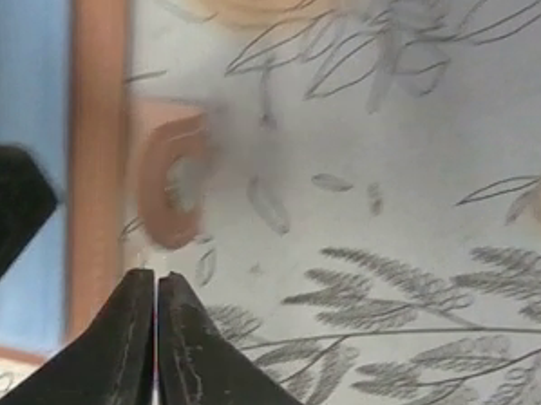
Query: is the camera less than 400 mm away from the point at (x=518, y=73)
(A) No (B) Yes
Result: (B)
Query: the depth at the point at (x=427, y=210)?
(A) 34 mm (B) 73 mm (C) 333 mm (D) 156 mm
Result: (D)
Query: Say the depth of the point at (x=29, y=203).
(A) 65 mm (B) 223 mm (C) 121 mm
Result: (C)
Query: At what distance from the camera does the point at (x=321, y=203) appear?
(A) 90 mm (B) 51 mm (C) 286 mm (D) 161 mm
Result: (D)
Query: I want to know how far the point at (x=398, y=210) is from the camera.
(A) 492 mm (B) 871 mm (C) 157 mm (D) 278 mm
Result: (C)
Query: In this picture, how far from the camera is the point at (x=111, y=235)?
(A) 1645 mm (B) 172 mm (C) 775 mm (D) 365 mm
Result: (B)
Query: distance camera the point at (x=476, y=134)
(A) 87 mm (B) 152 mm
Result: (B)
